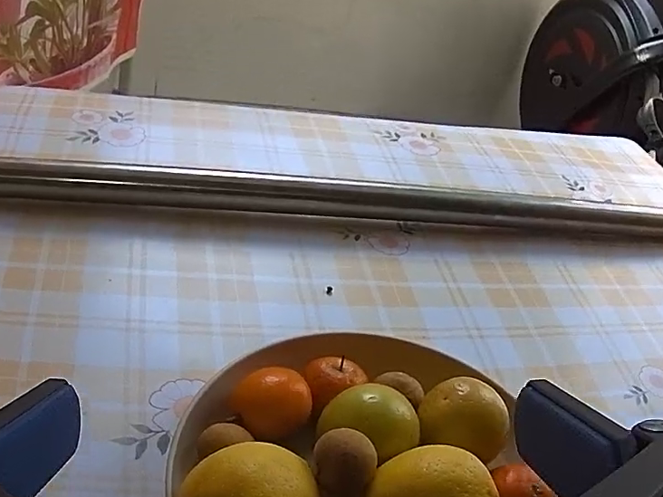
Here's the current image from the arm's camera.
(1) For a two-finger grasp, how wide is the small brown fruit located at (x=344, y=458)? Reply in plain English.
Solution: The width of the small brown fruit located at (x=344, y=458) is 1.1 inches.
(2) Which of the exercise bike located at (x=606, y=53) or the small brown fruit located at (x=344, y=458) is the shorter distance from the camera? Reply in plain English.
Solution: Of the small brown fruit located at (x=344, y=458) and the exercise bike located at (x=606, y=53), the one nearer the lens is the small brown fruit.
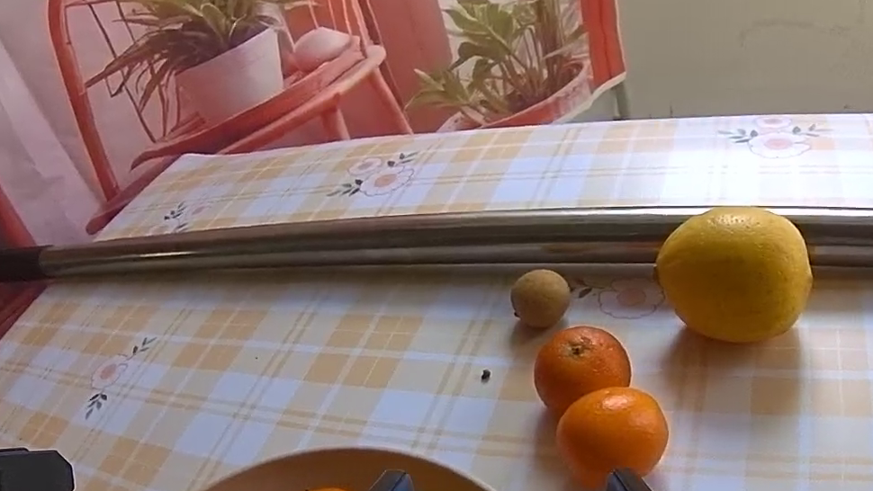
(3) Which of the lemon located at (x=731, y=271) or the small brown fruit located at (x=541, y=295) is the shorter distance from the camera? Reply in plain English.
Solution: Of the small brown fruit located at (x=541, y=295) and the lemon located at (x=731, y=271), the one nearer the lens is the lemon.
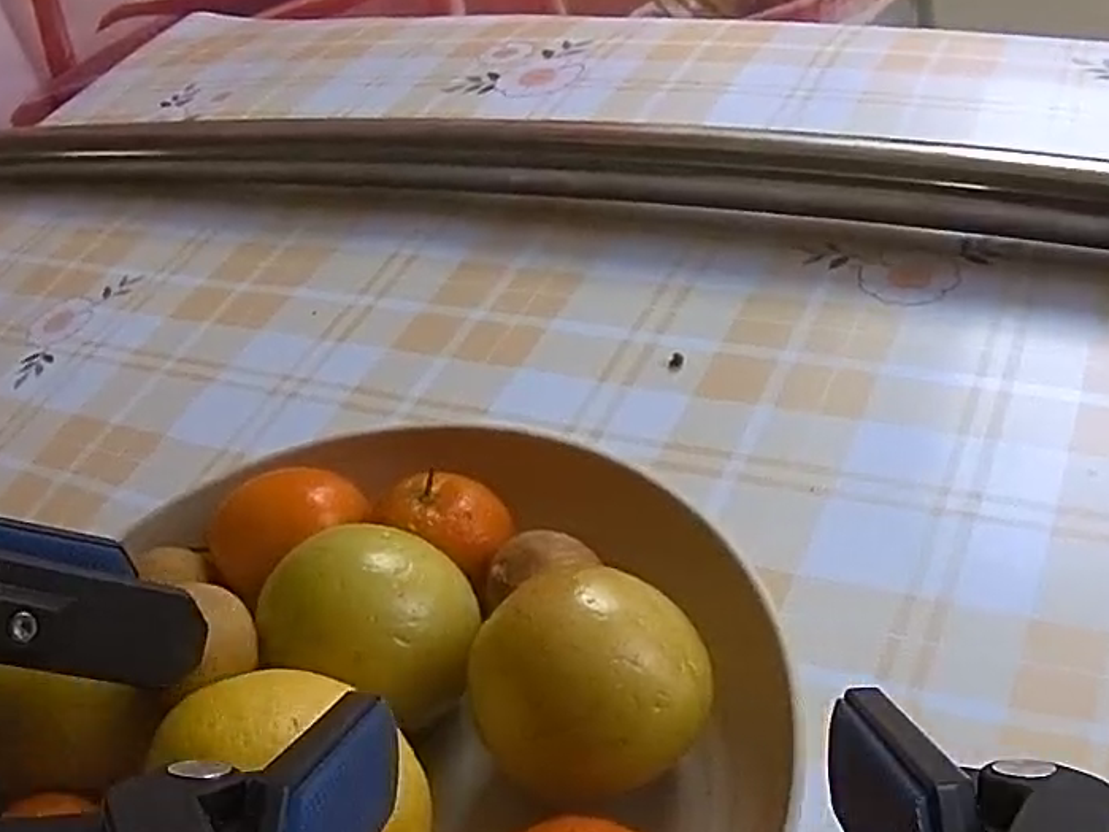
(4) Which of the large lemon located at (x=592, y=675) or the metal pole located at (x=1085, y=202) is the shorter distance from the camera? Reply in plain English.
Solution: Of the metal pole located at (x=1085, y=202) and the large lemon located at (x=592, y=675), the one nearer the lens is the large lemon.
